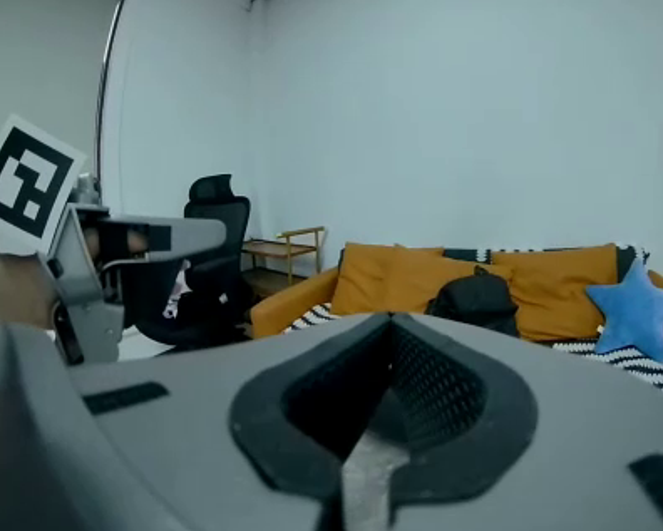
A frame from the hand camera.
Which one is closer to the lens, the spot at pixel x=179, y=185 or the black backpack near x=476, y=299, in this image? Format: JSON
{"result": "black backpack near x=476, y=299"}

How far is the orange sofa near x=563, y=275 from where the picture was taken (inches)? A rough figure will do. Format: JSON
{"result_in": 27}

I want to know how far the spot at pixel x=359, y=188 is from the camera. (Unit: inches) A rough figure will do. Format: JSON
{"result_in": 52}

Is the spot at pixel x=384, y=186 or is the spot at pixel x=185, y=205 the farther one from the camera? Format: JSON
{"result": "spot at pixel x=185, y=205"}

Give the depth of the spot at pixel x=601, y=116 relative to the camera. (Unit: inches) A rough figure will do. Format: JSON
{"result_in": 20}

